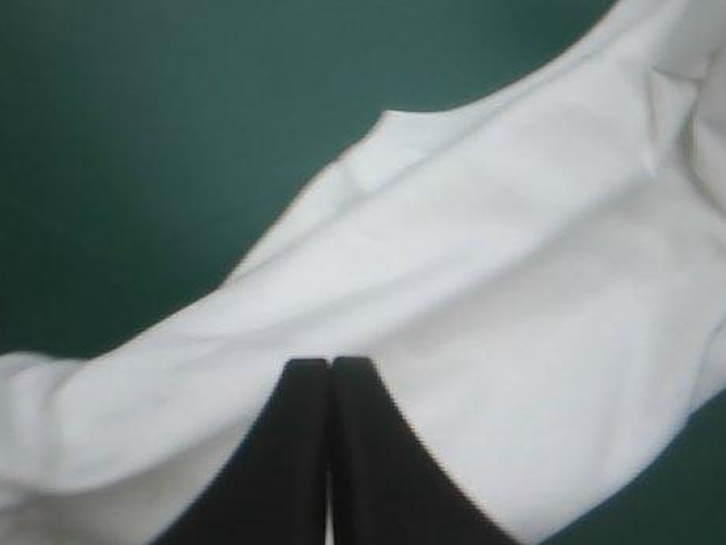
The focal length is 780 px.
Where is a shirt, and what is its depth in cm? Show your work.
Pixel: (508, 277)
Edges: (345, 152), (589, 508)
Apparent size = √((589 - 345)² + (508 - 152)²) = 432 px
Actual size ≈ 14.8 cm
Distance = focal length × actual size / apparent size = 780 × 14.8 / 432 = 26.7 cm
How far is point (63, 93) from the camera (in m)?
0.271
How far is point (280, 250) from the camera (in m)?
0.267
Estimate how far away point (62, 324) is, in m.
0.266
